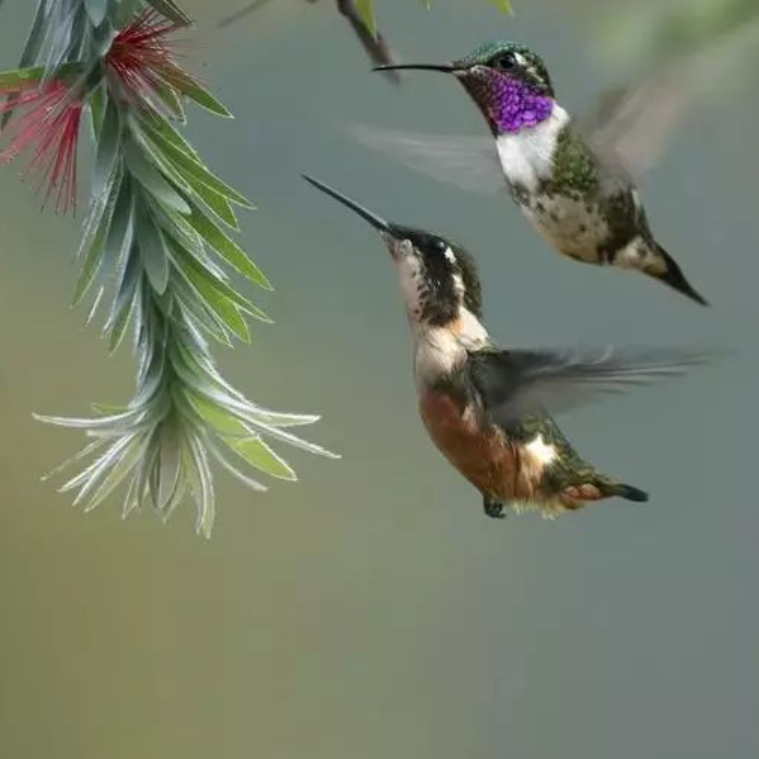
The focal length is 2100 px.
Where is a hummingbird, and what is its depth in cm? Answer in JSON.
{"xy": [500, 383], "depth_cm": 34.5}
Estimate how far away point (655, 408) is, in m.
0.468
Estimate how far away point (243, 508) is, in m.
0.492
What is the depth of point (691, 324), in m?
0.459
